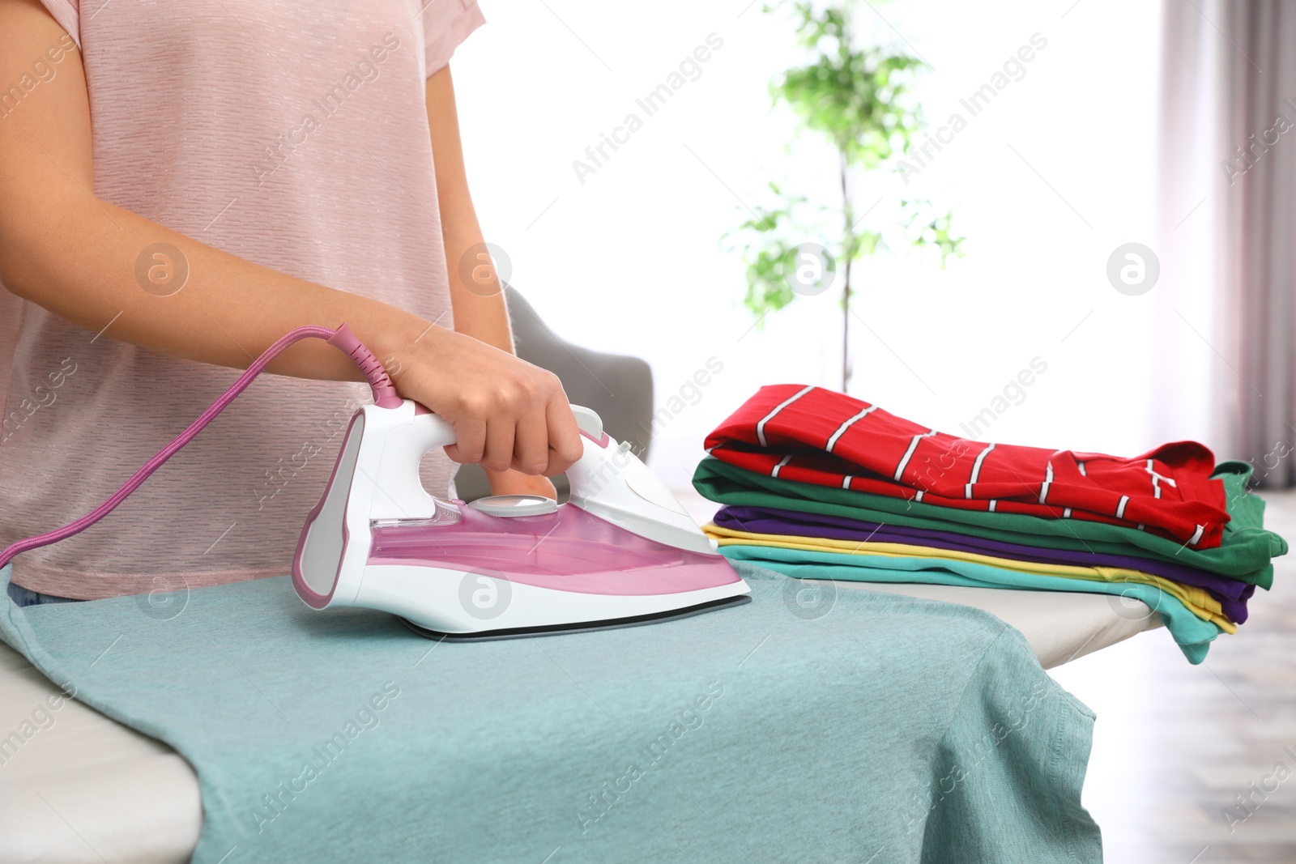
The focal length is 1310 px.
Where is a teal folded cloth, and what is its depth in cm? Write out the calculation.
Position in the image: (982, 576)
Endpoints: (721, 548), (1218, 630)
Apparent span = √((1218 − 721)² + (630 − 548)²) = 504 px
Real span ≈ 33.0 cm
Distance = focal length × real span ÷ apparent span = 1310 × 33.0 ÷ 504 = 85.8 cm
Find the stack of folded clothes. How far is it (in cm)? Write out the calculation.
Position in the image: (984, 509)
Endpoints: (699, 468), (1285, 551)
Apparent span = √((1285 − 699)² + (551 − 468)²) = 592 px
Real span ≈ 39.1 cm
Distance = focal length × real span ÷ apparent span = 1310 × 39.1 ÷ 592 = 86.5 cm
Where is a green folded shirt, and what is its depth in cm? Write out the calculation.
Position in the image: (1021, 530)
Endpoints: (693, 483), (1285, 546)
Apparent span = √((1285 − 693)² + (546 − 483)²) = 595 px
Real span ≈ 39.0 cm
Distance = focal length × real span ÷ apparent span = 1310 × 39.0 ÷ 595 = 85.9 cm
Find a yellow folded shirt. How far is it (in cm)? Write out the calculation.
Position in the image: (905, 550)
Endpoints: (703, 526), (1216, 600)
Apparent span = √((1216 − 703)² + (600 − 526)²) = 518 px
Real span ≈ 33.6 cm
Distance = focal length × real span ÷ apparent span = 1310 × 33.6 ÷ 518 = 85.0 cm
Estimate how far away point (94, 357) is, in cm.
81.6
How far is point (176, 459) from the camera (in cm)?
82.1
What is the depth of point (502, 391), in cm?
68.9
